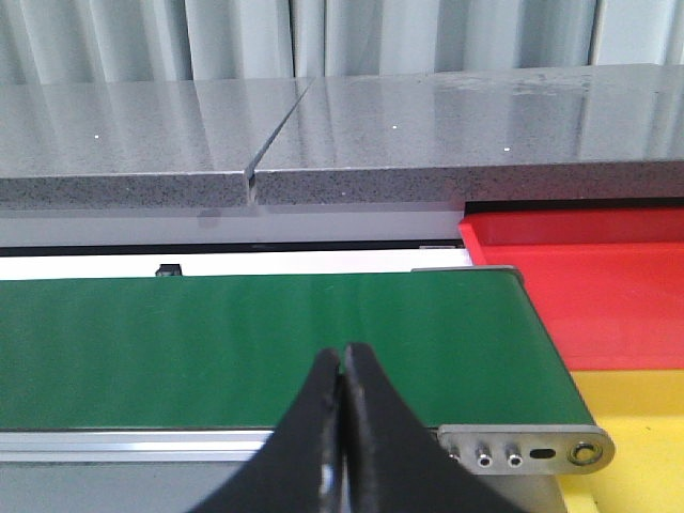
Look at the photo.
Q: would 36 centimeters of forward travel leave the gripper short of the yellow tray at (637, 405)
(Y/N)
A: N
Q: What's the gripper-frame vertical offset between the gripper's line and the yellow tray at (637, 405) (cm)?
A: 14.3 centimeters down
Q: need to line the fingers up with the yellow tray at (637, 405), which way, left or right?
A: Right
